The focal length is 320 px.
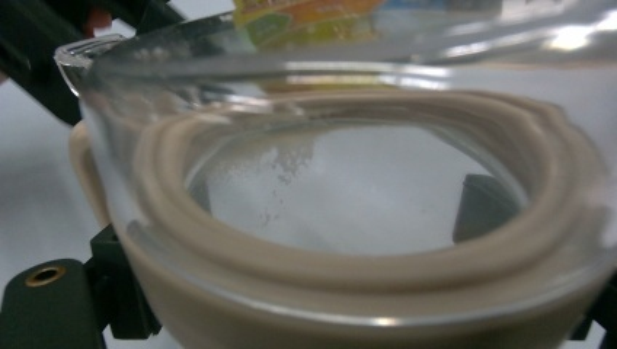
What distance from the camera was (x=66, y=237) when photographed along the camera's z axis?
18.1 centimetres

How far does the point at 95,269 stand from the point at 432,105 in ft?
0.803

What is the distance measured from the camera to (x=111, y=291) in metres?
0.068

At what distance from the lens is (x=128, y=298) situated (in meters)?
0.069

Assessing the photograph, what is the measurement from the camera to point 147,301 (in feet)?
0.232

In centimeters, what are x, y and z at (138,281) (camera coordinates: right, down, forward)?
(-3.7, 2.4, 7.0)

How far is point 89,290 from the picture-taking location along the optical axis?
60 mm

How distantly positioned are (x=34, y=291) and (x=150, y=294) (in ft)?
0.067

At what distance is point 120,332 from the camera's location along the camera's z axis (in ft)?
0.230

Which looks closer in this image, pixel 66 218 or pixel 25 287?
pixel 25 287

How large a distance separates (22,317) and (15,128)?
11.95 inches

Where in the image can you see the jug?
[342, 181]

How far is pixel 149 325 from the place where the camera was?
0.071 meters

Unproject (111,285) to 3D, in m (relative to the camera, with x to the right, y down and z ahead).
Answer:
(-0.043, 0.024, 0.068)

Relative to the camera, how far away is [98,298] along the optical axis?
6.4 centimetres
